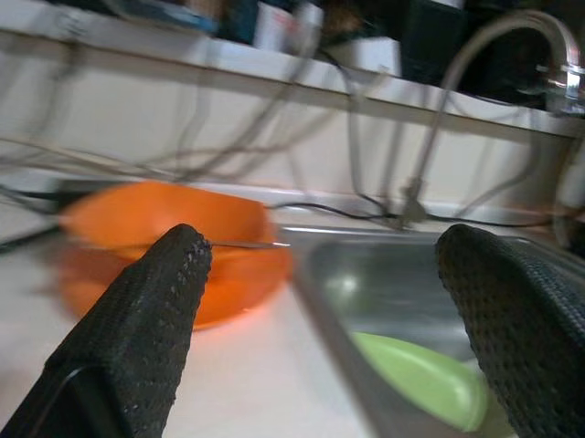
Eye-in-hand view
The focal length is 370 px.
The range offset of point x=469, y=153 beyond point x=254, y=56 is 0.201m.
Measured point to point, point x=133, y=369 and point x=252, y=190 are 0.543m apart.
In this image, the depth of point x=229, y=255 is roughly 0.336m.
